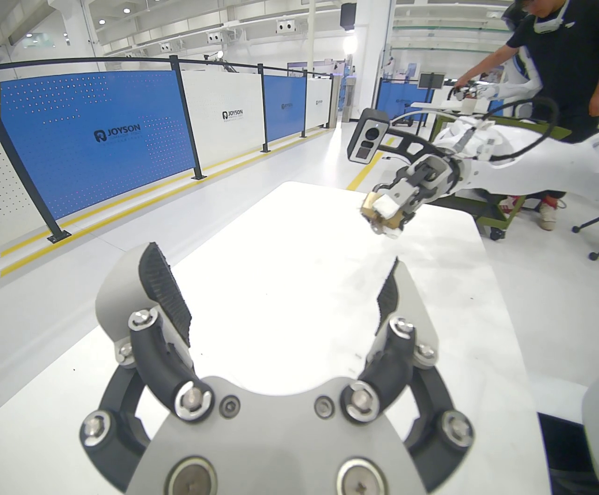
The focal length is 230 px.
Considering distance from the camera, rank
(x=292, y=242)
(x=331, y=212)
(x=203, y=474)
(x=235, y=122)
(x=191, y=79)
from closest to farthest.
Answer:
(x=203, y=474) < (x=292, y=242) < (x=331, y=212) < (x=191, y=79) < (x=235, y=122)

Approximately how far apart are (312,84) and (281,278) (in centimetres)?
489.5

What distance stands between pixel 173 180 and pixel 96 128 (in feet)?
3.001

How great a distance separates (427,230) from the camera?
55.4cm

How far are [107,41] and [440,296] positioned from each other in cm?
703.6

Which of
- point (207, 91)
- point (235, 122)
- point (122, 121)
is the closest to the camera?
point (122, 121)

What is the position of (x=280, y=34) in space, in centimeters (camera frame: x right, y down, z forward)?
(-6.4, -469.2, 462.1)

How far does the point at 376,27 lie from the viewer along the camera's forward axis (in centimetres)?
405.0

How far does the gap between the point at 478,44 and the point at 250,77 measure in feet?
14.427

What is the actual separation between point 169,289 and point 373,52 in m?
6.104

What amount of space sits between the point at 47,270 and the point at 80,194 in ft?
2.127

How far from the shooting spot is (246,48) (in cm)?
481.3

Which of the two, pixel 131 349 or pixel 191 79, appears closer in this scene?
pixel 131 349

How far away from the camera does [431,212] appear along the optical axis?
2.052 feet

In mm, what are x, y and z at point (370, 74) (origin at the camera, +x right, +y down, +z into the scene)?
(1843, -3696, 4535)

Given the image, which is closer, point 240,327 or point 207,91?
point 240,327

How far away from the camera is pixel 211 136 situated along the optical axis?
8.551ft

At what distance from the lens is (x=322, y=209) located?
640mm

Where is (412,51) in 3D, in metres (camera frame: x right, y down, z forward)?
(2.616, -4.001, 4.213)

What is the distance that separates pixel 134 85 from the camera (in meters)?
1.737

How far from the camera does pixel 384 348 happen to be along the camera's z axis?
78 mm

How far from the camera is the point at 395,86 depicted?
4639mm

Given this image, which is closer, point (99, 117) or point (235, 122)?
point (99, 117)
